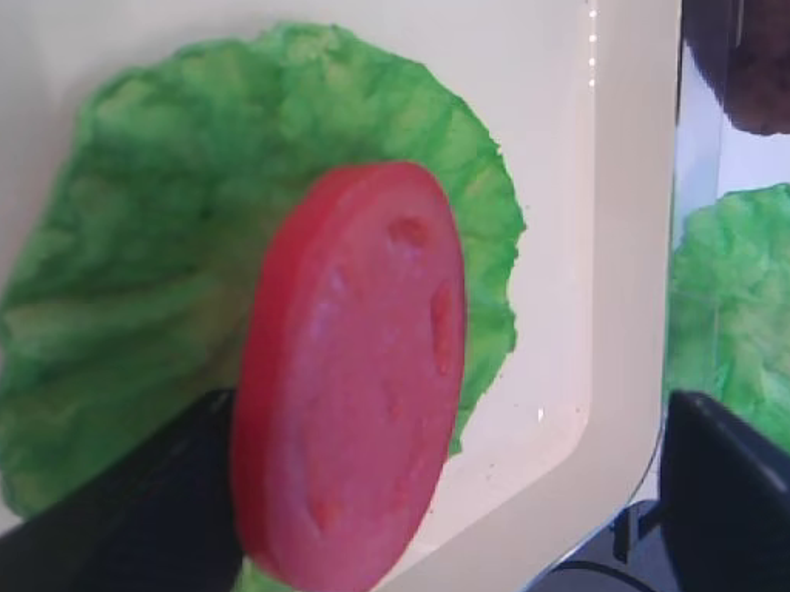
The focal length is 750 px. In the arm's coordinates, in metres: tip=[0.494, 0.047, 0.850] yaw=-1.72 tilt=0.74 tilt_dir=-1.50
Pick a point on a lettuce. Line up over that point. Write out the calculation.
Lettuce: at (161, 264)
Where the gripper would land: (403, 392)
Error right in the picture: about -0.026 m
Error up in the picture: about 0.021 m
Picture right, in the arm's axes = (cos(yaw), sin(yaw)) = (cos(-1.72), sin(-1.72)) = (-0.149, -0.989)
Picture up, in the arm's axes = (-sin(yaw), cos(yaw)) = (0.989, -0.149)
Move = error right * picture right + error up * picture up = -0.026 * (-0.149, -0.989) + 0.021 * (0.989, -0.149) = (0.025, 0.023) m
Target = tip + move = (0.494, 0.047) + (0.025, 0.023) = (0.519, 0.070) m
Length of the move = sqrt(0.025^2 + 0.023^2) = 0.034 m
Lined up to begin with (within 0.02 m)? 0.034 >= 0.02, so no
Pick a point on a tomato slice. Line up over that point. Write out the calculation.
Tomato slice: at (352, 373)
Where the gripper would land: (403, 392)
Error right in the picture: about -0.014 m
Error up in the picture: about 0.009 m
Picture right, in the arm's axes = (cos(yaw), sin(yaw)) = (cos(-1.72), sin(-1.72)) = (-0.149, -0.989)
Picture up, in the arm's axes = (-sin(yaw), cos(yaw)) = (0.989, -0.149)
Move = error right * picture right + error up * picture up = -0.014 * (-0.149, -0.989) + 0.009 * (0.989, -0.149) = (0.011, 0.013) m
Target = tip + move = (0.494, 0.047) + (0.011, 0.013) = (0.505, 0.060) m
Length of the move = sqrt(0.011^2 + 0.013^2) = 0.017 m
Lined up to begin with (within 0.02 m)? 0.017 < 0.02, so yes
